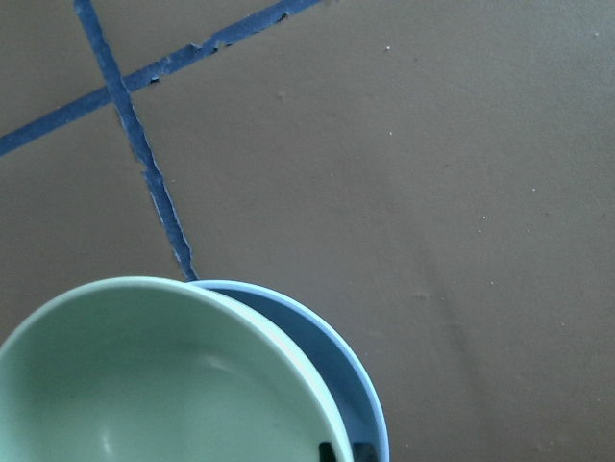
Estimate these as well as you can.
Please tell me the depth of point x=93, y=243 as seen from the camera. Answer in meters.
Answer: Approx. 0.240 meters
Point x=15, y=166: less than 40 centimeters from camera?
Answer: Yes
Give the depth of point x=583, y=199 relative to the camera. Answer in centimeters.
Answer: Approx. 21.7 centimeters
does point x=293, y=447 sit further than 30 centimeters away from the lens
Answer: No
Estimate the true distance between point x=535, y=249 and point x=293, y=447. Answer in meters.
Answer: Approx. 0.147 meters
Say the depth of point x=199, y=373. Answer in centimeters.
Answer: Approx. 18.4 centimeters
